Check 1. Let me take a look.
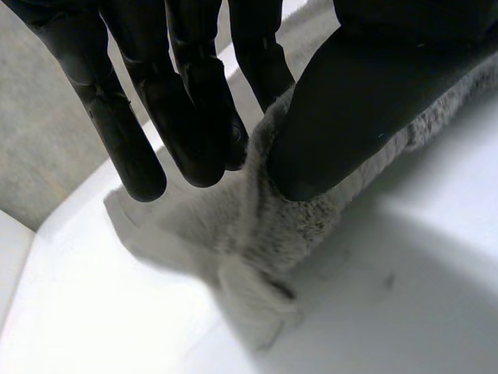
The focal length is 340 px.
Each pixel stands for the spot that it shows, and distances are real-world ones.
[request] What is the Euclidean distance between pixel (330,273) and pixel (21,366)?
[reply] 11.8 inches
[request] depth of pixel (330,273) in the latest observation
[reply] 5.8 inches
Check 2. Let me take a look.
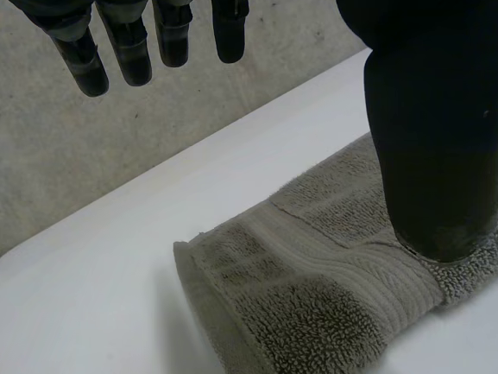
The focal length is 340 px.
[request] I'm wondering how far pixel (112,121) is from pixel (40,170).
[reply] 6.0 inches
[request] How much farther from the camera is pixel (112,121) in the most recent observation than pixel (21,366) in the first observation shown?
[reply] 12.7 inches
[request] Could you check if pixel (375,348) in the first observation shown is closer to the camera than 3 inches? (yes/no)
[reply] no
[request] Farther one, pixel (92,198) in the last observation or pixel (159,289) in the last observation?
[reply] pixel (92,198) in the last observation
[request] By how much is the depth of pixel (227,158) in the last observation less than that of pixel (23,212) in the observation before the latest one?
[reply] 3.8 inches
